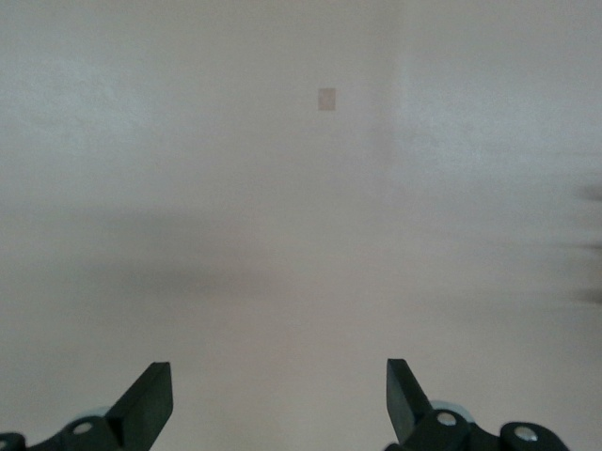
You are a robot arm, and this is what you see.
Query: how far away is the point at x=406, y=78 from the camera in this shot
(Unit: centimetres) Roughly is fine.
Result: 49 centimetres
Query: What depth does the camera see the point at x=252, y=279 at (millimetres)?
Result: 535 millimetres
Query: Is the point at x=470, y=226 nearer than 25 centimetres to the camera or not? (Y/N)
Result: N
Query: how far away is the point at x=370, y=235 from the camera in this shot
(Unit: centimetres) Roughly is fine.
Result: 53 centimetres
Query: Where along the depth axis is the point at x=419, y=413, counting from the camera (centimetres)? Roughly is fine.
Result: 11 centimetres
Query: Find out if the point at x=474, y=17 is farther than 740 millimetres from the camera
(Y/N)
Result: N
